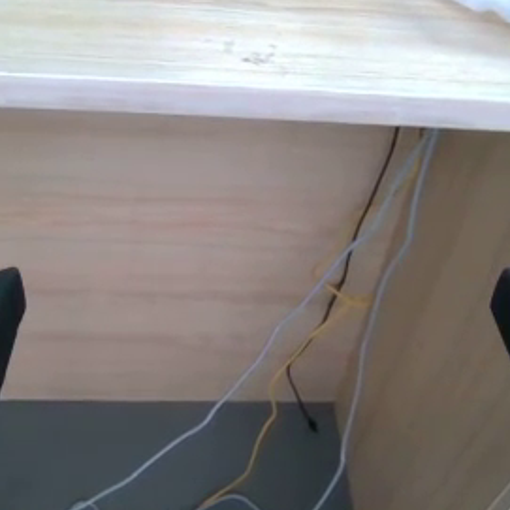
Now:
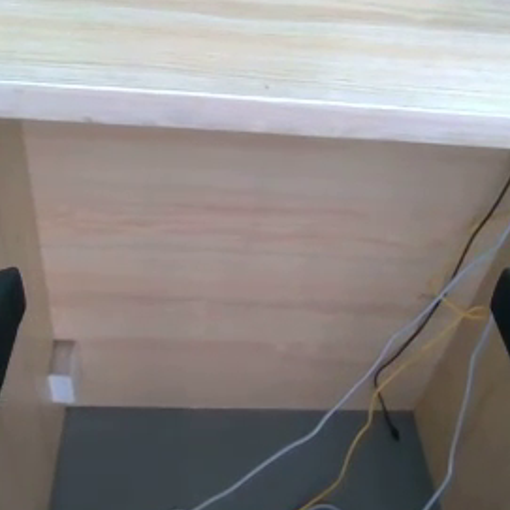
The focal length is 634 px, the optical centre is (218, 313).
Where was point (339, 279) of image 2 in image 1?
[233, 268]
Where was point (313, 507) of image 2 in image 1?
[221, 497]
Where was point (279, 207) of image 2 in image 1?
[158, 196]
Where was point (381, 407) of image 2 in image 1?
[294, 398]
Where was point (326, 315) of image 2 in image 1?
[226, 304]
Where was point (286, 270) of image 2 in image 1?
[178, 259]
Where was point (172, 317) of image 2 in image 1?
[72, 307]
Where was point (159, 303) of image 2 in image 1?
[56, 294]
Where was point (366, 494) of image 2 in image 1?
[276, 484]
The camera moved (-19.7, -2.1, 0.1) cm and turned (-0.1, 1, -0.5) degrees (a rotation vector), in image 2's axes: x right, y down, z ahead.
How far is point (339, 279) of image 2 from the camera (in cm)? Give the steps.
In image 1: (233, 268)
Lens distortion: small
Corrected for the turn = (233, 268) rotated by (0.1, -1, 0.5) degrees = (222, 267)
Parallax in x = 222 - 339 = -117 px
Pixels from centre = 222 - 218 = 4 px
Depth = (focal length · move right - pixels from centre · move ahead) / parallax = (634 · (-19.7) - 4 · 0.1) / (-117) = (-12489.8 - 0.4) / (-117) = -12490.2 / (-117) = 106.8 cm
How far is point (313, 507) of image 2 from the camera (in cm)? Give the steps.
In image 1: (221, 497)
Lens distortion: small
Corrected for the turn = (221, 497) rotated by (0.1, -1, 0.5) degrees = (208, 496)
Parallax in x = 208 - 313 = -105 px
Pixels from centre = 208 - 218 = -10 px
Depth = (focal length · move right - pixels from centre · move ahead) / parallax = (634 · (-19.7) - (-10) · 0.1) / (-105) = (-12489.8 - (-1)) / (-105) = -12488.8 / (-105) = 118.9 cm
